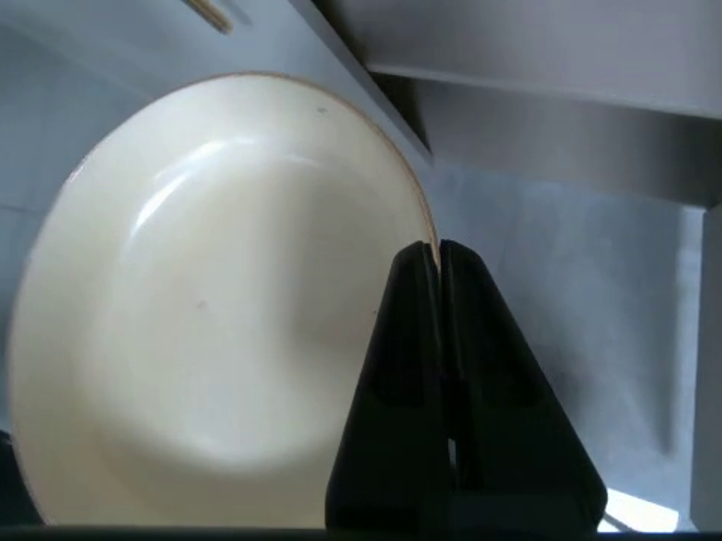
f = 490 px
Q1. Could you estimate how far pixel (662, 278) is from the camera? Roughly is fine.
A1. 681 mm

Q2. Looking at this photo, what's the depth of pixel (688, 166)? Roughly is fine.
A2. 573 mm

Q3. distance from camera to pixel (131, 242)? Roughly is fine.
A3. 189 mm

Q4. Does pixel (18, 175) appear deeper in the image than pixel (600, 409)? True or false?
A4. false

